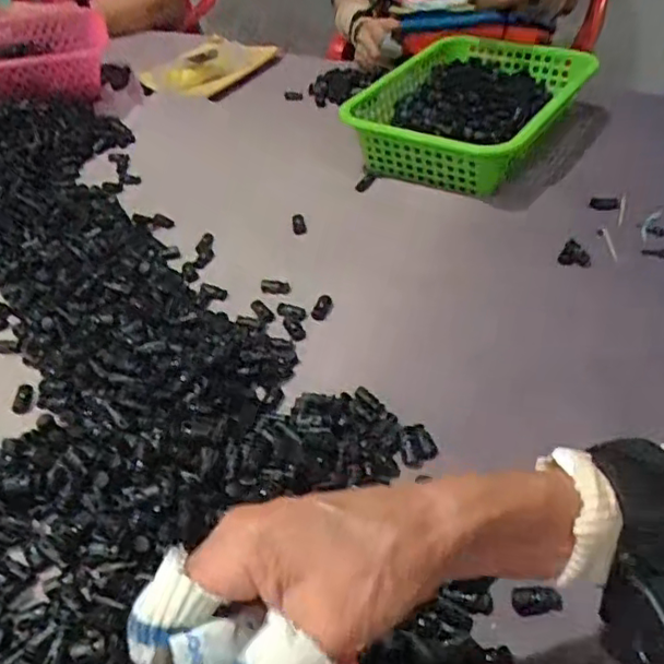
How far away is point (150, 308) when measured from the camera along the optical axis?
601mm

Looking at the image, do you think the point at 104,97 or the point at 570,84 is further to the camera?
the point at 104,97

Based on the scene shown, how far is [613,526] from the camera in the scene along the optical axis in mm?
265

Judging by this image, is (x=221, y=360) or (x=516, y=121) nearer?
(x=221, y=360)

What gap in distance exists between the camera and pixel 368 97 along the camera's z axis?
0.807 m

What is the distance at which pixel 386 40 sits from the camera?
1.014 m

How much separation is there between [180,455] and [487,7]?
0.904m

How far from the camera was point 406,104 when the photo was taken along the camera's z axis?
0.801 m

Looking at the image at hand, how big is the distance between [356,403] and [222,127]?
644 mm

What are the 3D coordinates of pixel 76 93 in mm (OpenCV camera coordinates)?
(-365, -341, 943)

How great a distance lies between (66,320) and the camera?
23.47 inches

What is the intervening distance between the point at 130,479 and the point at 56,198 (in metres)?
0.463

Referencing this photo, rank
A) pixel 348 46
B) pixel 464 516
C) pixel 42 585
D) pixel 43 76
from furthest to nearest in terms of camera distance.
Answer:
pixel 348 46 → pixel 43 76 → pixel 42 585 → pixel 464 516

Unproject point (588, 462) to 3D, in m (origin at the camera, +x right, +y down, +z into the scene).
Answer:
(0.109, 0.055, 0.280)

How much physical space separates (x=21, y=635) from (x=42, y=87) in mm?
770

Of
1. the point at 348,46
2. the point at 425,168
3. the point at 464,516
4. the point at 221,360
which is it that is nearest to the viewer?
the point at 464,516

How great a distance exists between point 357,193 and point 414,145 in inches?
3.44

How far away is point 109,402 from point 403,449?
0.225 m

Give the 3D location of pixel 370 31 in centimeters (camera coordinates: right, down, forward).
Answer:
(6.0, -46.8, 102.7)

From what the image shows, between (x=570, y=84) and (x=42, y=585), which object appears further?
(x=570, y=84)

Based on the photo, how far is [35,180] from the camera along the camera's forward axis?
2.658 ft

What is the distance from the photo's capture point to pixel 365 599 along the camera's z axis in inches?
8.51

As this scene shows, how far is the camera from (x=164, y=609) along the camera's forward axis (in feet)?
0.707
